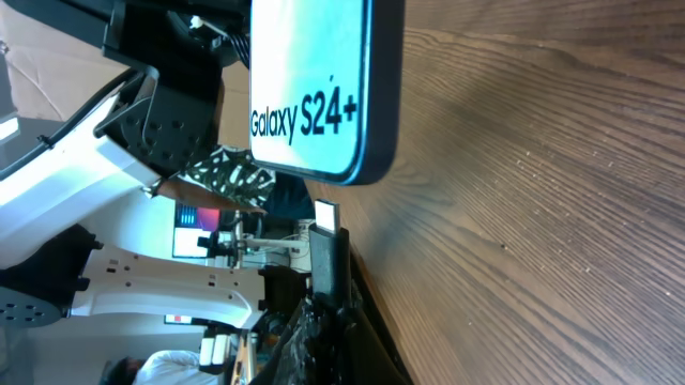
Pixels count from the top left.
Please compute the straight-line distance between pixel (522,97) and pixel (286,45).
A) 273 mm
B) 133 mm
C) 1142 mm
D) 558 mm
A)
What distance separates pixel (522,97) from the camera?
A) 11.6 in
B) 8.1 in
A)
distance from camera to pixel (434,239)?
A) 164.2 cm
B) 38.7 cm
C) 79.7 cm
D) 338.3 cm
B)
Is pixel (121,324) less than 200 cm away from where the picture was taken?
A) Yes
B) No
B)
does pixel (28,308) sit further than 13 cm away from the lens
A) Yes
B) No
A)
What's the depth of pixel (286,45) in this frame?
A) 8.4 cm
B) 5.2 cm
A)
